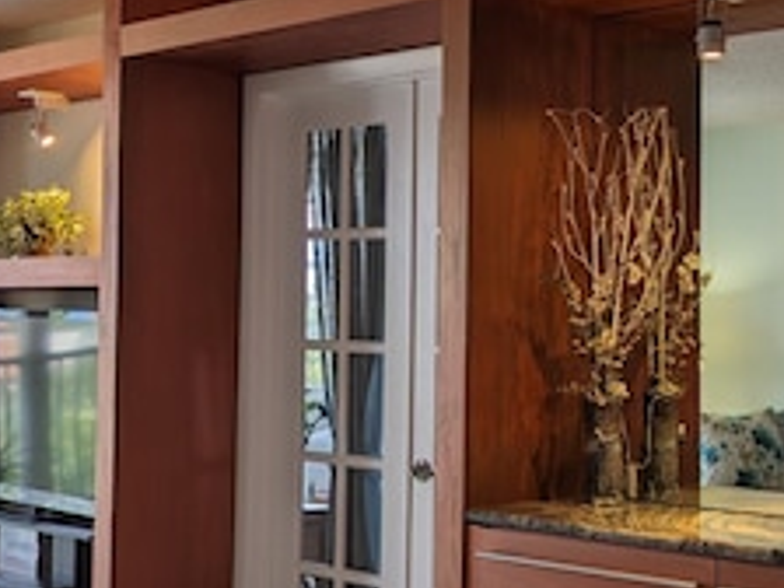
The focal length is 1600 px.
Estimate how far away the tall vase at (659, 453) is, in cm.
385.9
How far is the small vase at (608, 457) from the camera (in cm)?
377.1
